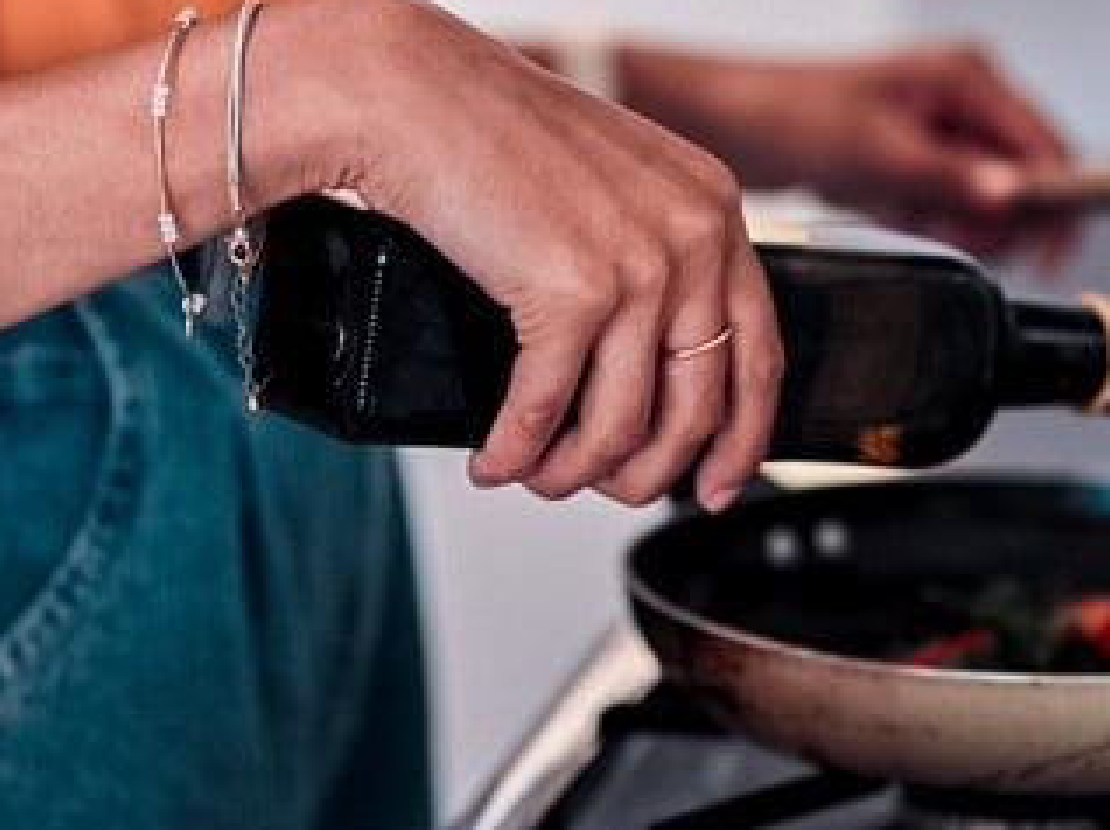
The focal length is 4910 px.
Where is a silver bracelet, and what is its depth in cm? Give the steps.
Location: (239, 215)
Edges: (239, 5), (246, 411)
Apparent size = sqrt((246 - 239)^2 + (411 - 5)^2) = 406 px
Real size ≈ 10.7 cm
Depth = focal length * real size / apparent size = 4910 * 10.7 / 406 = 129.4 cm
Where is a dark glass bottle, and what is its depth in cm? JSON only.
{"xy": [828, 299], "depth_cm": 128.5}
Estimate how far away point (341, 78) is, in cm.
125.9
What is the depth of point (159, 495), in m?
1.502
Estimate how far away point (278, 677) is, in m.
1.555
